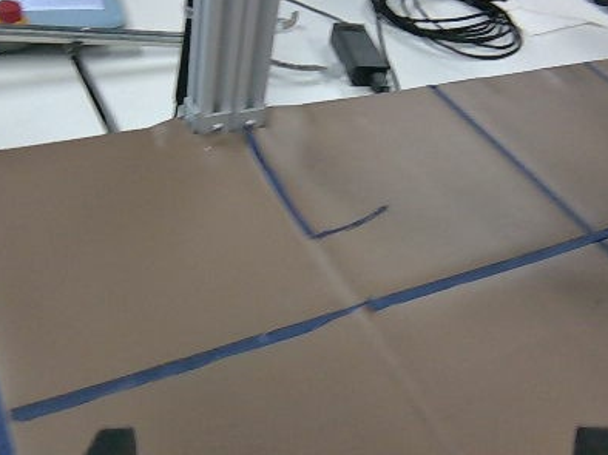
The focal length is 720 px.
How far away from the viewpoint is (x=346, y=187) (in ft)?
1.988

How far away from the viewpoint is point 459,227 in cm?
59.6

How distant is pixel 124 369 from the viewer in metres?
0.446

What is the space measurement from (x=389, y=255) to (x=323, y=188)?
84 mm

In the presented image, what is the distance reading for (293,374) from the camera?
0.465 m

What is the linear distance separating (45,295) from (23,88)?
349 millimetres

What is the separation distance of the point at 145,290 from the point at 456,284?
23.1 centimetres

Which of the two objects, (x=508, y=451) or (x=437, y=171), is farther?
(x=437, y=171)

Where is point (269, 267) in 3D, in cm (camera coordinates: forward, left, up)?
(52.6, 2.5, -2.9)

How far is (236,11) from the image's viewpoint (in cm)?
53.8

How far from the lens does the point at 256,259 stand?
1.735 ft

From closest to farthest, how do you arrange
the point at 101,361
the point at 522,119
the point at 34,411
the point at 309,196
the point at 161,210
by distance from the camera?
the point at 34,411 < the point at 101,361 < the point at 161,210 < the point at 309,196 < the point at 522,119

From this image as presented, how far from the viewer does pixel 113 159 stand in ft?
1.892

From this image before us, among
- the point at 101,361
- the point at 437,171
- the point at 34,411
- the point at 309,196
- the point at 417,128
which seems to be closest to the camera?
the point at 34,411

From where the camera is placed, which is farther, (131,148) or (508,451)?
(131,148)

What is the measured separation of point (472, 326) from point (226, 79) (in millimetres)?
273

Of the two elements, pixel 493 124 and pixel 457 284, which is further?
pixel 493 124

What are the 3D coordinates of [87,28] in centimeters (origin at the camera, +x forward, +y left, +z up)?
(77.7, 23.8, 21.9)

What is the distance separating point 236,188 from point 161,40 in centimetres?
31.3

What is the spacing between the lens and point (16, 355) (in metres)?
0.439

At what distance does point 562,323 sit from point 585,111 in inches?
12.64

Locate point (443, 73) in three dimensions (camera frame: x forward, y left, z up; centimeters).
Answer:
(93.1, -18.4, 20.3)

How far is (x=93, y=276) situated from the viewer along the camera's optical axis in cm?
49.1
